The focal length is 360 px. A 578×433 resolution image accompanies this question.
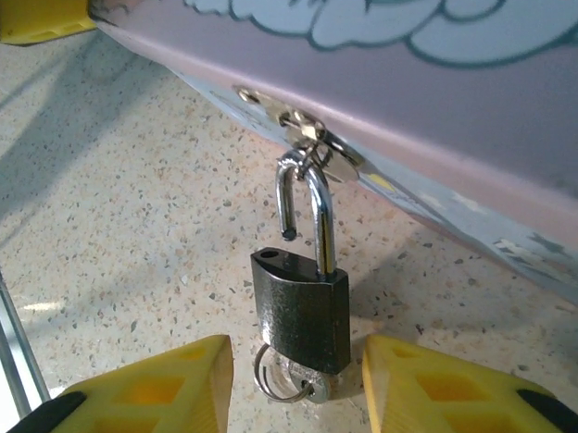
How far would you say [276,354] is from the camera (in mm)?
125

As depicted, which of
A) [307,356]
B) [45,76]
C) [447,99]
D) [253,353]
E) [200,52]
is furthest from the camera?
[45,76]

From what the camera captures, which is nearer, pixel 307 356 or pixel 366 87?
pixel 366 87

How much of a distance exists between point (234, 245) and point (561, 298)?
10.9 cm

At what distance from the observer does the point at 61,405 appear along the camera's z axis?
0.200 feet

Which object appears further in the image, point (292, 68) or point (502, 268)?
point (502, 268)

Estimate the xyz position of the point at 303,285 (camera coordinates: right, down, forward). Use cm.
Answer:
(0.4, 1.7, 9.1)

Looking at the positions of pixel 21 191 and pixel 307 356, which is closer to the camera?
pixel 307 356

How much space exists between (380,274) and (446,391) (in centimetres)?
4.6

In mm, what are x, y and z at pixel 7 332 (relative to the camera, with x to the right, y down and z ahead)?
(-177, 73, 227)

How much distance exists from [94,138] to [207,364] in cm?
21.6

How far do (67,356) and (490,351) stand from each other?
0.20 m

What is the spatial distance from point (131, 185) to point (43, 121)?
155 millimetres

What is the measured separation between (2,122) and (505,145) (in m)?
0.43

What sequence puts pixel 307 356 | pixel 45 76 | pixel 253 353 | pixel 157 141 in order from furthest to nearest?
pixel 45 76 → pixel 157 141 → pixel 253 353 → pixel 307 356

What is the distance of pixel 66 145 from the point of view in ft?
0.85

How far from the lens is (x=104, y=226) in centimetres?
20.4

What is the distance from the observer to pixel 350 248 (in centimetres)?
12.3

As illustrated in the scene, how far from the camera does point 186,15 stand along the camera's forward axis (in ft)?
0.26

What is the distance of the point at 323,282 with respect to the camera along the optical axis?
0.292 ft

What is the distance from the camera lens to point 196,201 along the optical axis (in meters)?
0.17

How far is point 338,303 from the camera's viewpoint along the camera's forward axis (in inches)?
3.55

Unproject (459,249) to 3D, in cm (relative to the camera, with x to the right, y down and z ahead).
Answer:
(5.0, 1.0, 10.5)
